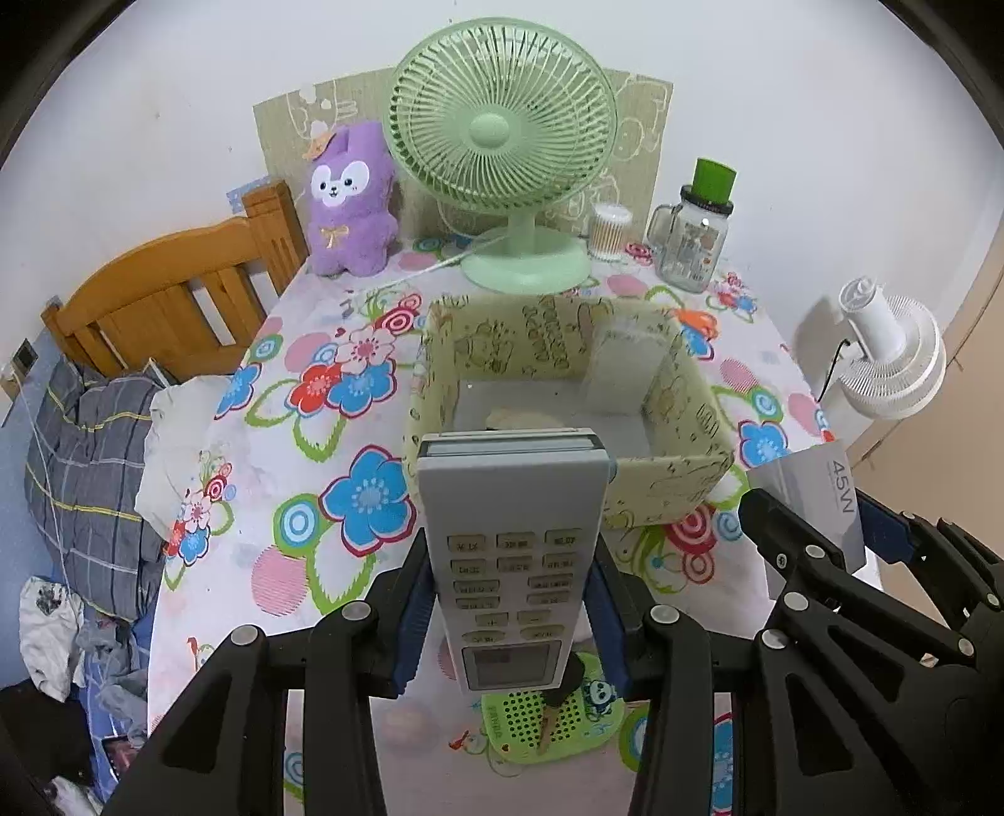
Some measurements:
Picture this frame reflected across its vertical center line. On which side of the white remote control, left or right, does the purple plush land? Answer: right
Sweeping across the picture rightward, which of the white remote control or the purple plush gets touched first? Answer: the purple plush
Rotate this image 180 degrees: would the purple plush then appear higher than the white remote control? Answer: no
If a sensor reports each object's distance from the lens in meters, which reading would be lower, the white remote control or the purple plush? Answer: the white remote control
